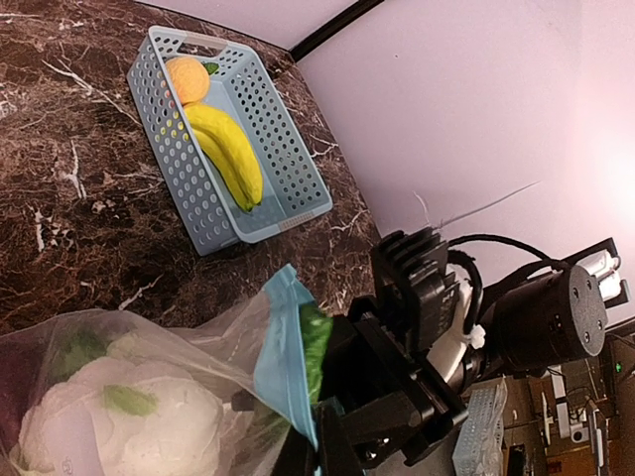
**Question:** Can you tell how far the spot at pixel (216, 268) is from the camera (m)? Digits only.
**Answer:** 0.394

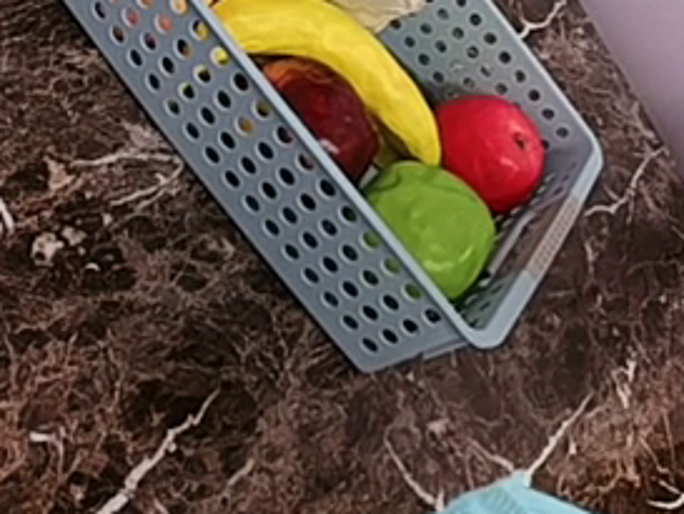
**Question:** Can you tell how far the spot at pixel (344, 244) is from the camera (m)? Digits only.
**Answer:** 0.387

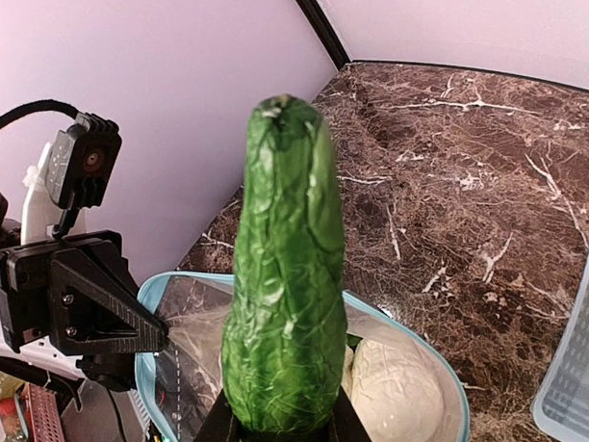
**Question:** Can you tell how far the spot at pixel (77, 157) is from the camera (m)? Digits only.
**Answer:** 0.148

